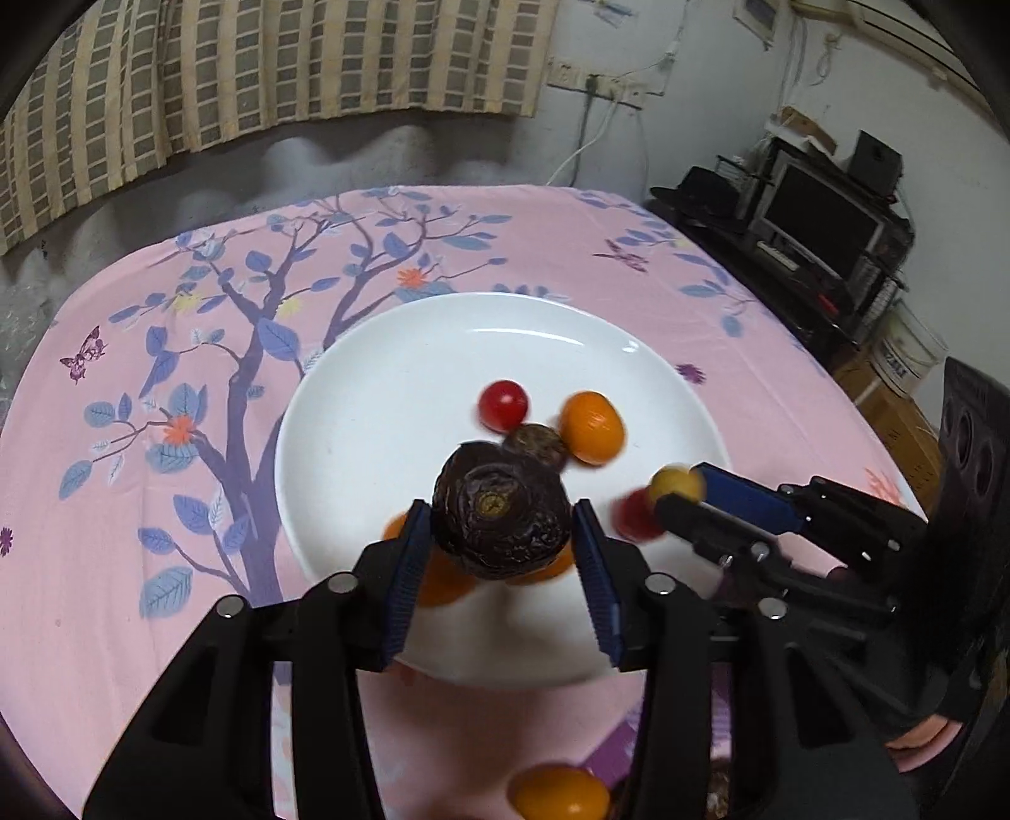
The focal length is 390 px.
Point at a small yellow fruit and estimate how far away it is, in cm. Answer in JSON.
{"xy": [685, 482], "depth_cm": 15.1}
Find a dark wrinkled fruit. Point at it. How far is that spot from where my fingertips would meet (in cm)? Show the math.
Where the fingertips would meet: pixel (499, 516), depth ≈ 13.1 cm
Dark wrinkled fruit: pixel (499, 505), depth ≈ 11.1 cm
Forward = object depth - fingertip depth = 11.1 - 13.1 = -2.0 cm
Right of the fingertips ≈ 0.0 cm
Down from the fingertips ≈ -0.8 cm
Straight-line distance = sqrt(forward^2 + right^2 + down^2) = sqrt((-2.0)^2 + 0.0^2 + (-0.8)^2) = 2.2 cm
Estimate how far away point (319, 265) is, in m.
0.314
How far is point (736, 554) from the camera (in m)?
0.110
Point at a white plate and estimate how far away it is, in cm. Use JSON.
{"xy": [370, 431], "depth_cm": 21.6}
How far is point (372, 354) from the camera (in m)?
0.238
